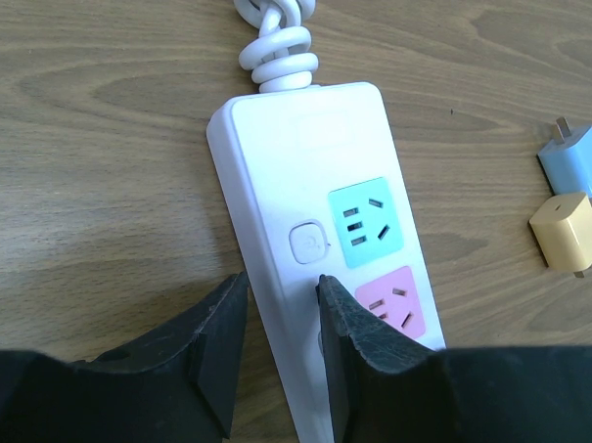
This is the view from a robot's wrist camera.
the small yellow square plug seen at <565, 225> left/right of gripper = right
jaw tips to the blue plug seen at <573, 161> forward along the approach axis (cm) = 12.9
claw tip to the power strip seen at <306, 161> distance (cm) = 4.9
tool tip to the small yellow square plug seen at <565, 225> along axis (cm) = 8.5
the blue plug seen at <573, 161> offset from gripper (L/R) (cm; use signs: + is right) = 20.1
